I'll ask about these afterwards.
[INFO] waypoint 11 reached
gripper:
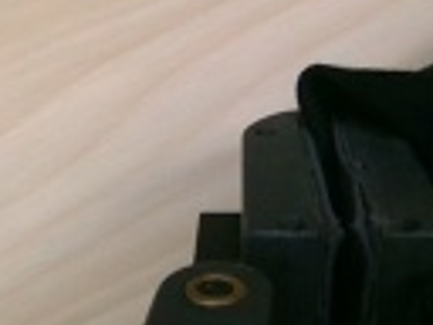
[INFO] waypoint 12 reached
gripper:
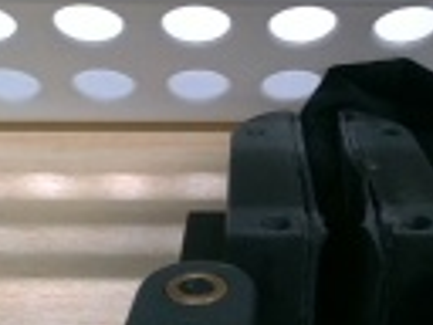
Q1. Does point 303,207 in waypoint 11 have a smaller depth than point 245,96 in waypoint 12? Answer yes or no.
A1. yes

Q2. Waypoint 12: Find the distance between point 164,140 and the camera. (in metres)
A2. 0.146

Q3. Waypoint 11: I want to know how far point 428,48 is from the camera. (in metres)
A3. 0.164

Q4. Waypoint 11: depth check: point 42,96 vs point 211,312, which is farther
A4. point 42,96

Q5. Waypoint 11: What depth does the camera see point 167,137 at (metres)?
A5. 0.159

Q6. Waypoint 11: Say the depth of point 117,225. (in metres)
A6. 0.152

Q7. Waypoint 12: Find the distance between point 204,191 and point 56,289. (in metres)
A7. 0.032

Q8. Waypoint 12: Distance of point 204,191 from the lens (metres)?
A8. 0.139

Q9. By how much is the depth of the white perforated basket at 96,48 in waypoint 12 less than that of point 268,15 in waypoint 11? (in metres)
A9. 0.043

